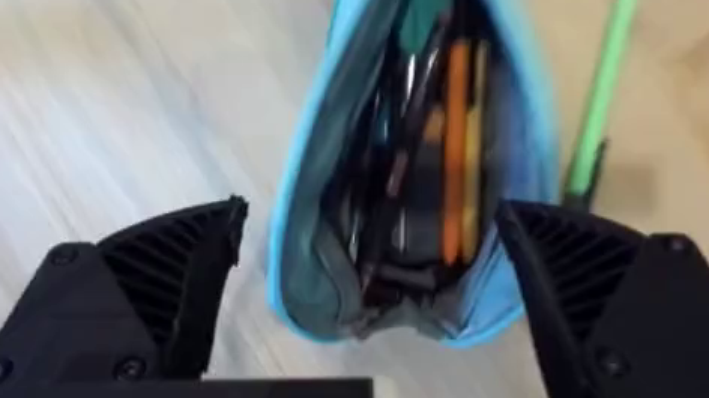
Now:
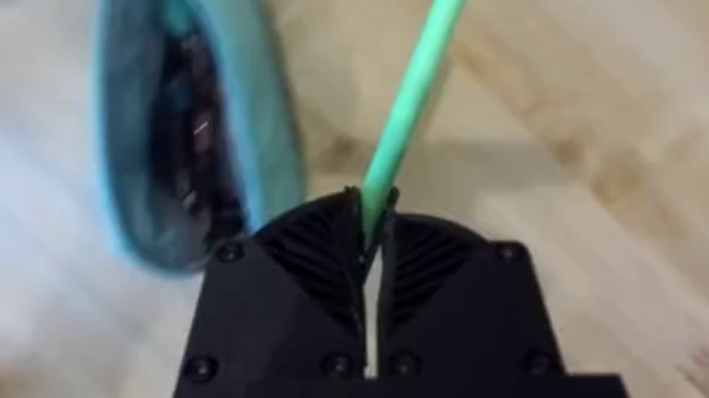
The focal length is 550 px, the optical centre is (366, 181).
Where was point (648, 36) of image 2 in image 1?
out of view
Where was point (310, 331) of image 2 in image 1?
on the gripper
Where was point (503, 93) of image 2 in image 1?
out of view
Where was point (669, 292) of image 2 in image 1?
out of view
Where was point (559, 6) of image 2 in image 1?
out of view
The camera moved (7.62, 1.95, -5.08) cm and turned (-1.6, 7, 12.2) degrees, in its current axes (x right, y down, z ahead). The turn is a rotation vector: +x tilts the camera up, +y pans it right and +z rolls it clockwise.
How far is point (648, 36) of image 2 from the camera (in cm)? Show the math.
Same point in image 1: out of view, so can't triangulate
Depth by eye ≈ 38.1 cm
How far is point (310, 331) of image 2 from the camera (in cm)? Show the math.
Same point in image 1: it moves with the camera, so can't triangulate
Depth by eye ≈ 12.3 cm
